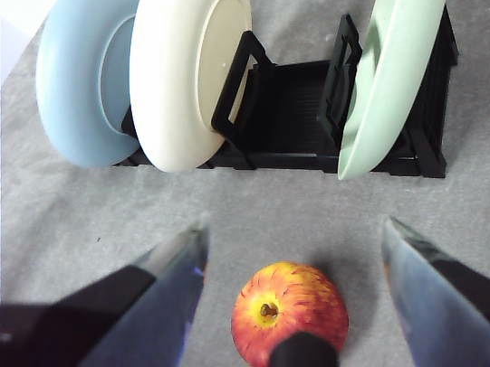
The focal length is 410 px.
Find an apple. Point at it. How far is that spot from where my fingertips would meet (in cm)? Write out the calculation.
Where the fingertips would meet: pixel (296, 227), depth ≈ 13.4 cm
Apple: pixel (288, 314), depth ≈ 24.7 cm
Ahead = object depth − fingertip depth = 24.7 − 13.4 = 11.3 cm
Right of the fingertips ≈ -0.5 cm
Down from the fingertips ≈ 7.4 cm
Straight-line distance = √(ahead² + right² + down²) = √(11.3² + (-0.5)² + 7.4²) = 13.5 cm
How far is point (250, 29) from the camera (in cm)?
39.5
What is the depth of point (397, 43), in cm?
18.5
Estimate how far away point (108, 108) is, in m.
0.372
